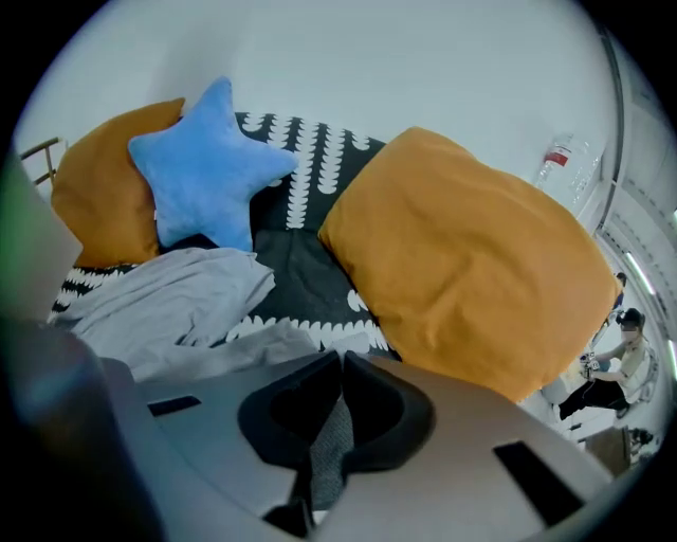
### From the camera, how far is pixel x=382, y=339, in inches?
Approximately 10.5 in.

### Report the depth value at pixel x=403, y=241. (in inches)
The depth is 10.1 in.

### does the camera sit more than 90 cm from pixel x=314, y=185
No.

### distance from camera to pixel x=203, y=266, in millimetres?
It's about 265 mm away.

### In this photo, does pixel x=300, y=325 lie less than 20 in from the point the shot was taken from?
Yes.

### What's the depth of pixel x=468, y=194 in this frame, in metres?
0.199 m or so.

